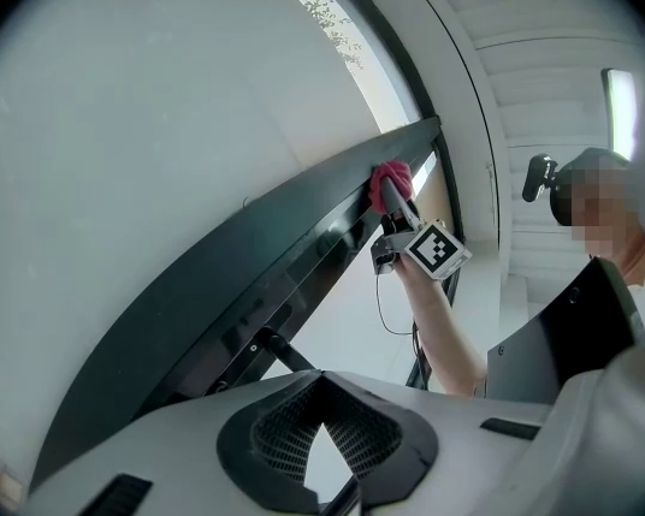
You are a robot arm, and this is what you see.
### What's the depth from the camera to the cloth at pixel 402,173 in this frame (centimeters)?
About 31.9 centimeters

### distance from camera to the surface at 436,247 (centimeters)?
About 24.6 centimeters

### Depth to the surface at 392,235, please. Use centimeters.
About 30.4 centimeters

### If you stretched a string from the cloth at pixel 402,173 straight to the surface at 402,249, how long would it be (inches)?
About 6.0 inches

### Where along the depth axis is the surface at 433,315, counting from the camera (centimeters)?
About 27.0 centimeters

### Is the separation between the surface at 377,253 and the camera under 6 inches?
No

